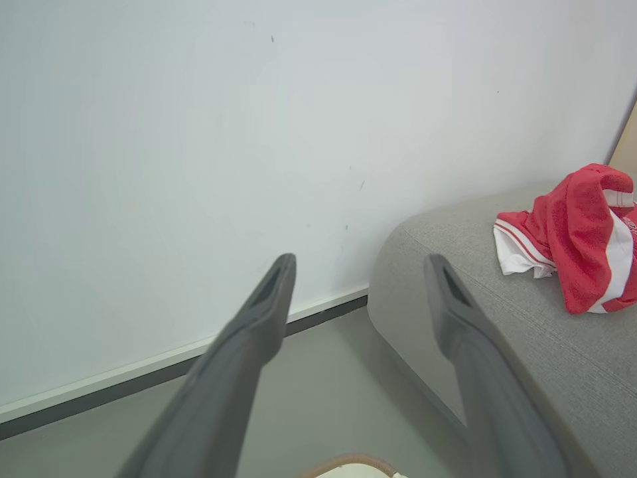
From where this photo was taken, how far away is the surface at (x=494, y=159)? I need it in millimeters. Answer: The camera is 834mm from the surface at (x=494, y=159).
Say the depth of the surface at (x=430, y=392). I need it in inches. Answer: It's roughly 21.0in from the lens.
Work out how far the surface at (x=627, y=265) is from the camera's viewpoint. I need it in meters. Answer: Roughly 0.330m from the viewpoint.
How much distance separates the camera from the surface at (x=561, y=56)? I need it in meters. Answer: Estimated at 0.765m.
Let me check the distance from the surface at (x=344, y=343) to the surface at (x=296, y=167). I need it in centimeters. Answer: Around 41.6cm.
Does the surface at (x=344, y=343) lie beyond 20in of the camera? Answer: Yes
